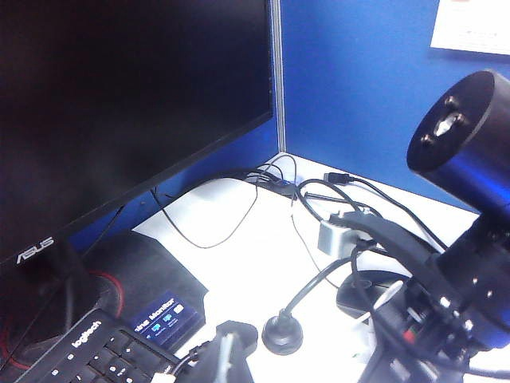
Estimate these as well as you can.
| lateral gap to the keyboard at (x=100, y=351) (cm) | left by 13.8 |
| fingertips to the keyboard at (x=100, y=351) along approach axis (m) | 0.152 |
